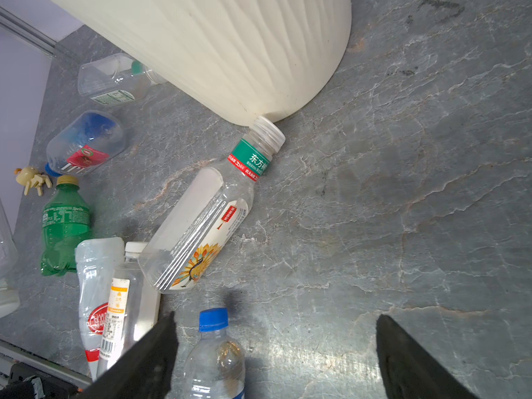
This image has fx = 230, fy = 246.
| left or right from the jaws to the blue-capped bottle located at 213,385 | left |
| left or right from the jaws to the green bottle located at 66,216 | left |
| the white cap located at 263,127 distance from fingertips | 194 mm |
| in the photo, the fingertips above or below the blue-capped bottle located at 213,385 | above |
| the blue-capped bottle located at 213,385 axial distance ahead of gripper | 57 mm |
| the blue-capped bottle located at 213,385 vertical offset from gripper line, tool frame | down 156 mm |
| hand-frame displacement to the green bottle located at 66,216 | left 334 mm, down 107 mm, forward 261 mm |
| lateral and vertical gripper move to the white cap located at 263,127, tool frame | left 10 mm, up 38 mm |
